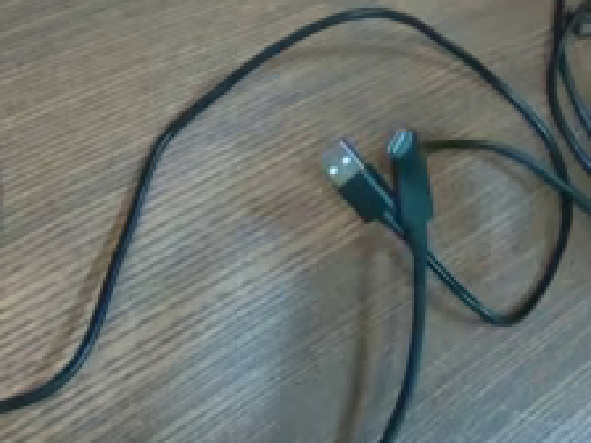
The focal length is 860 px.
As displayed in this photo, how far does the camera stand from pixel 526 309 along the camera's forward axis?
1.063 ft

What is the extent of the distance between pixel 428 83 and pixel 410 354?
11.2 centimetres

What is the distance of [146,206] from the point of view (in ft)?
0.866

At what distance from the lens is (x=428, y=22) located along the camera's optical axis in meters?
0.353

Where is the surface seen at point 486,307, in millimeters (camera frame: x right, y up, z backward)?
(69, -32, -316)

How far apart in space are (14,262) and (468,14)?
22.1 centimetres

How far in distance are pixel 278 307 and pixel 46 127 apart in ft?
0.299

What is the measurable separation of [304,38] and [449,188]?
7.8 centimetres

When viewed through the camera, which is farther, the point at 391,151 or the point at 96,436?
the point at 391,151

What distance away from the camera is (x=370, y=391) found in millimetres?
280

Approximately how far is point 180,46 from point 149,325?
0.098 metres

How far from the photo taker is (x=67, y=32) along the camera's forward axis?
10.69 inches

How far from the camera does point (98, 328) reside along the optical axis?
0.242 meters

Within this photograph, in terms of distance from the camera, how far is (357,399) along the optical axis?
10.88 inches

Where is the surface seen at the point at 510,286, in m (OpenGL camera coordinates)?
(0.080, -0.025, -0.325)

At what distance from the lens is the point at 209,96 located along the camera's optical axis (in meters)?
0.289

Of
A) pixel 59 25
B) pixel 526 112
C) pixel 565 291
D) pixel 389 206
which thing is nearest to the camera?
pixel 59 25

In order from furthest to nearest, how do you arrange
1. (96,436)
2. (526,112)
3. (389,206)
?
(526,112) > (389,206) > (96,436)

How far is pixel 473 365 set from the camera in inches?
11.96

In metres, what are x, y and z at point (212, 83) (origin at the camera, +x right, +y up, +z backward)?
(-0.029, 0.046, -0.292)

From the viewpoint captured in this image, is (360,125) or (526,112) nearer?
(360,125)

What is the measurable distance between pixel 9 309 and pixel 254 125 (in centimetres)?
10.7

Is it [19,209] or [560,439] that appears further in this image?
[560,439]
